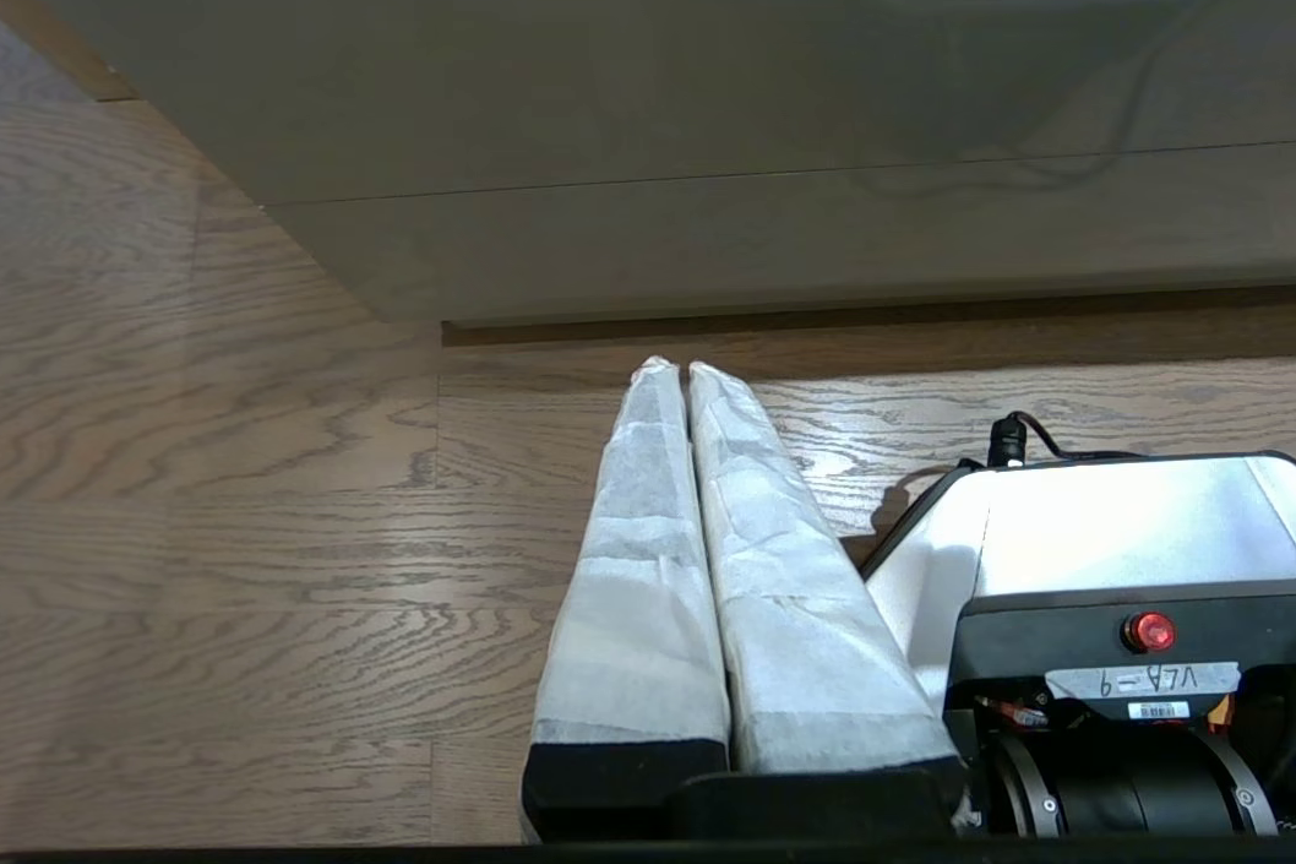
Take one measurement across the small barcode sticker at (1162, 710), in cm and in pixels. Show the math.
True size ~ 4.3 cm
Edges: (1128, 710), (1188, 710)
Size in the image = 1188 - 1128 = 60 px
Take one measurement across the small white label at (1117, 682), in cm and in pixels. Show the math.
True size ~ 13.4 cm
Edges: (1048, 686), (1240, 677)
Size in the image = sqrt((1240 - 1048)**2 + (686 - 677)**2) = 192 px
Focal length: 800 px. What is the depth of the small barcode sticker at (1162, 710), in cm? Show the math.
Distance = focal length * true size / size in the image = 800 * 4.3 / 60 = 57.3 cm
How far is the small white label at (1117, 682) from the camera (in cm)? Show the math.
Distance = focal length * true size / size in the image = 800 * 13.4 / 192 = 55.8 cm
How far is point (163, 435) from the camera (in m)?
0.919
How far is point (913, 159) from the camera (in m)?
0.531
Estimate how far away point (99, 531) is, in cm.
90.2
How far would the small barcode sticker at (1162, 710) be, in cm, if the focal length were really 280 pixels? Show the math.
Distance = focal length * true size / size in the image = 280 * 4.3 / 60 = 20.1 cm
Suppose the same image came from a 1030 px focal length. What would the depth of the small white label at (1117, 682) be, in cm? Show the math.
Distance = focal length * true size / size in the image = 1030 * 13.4 / 192 = 71.9 cm
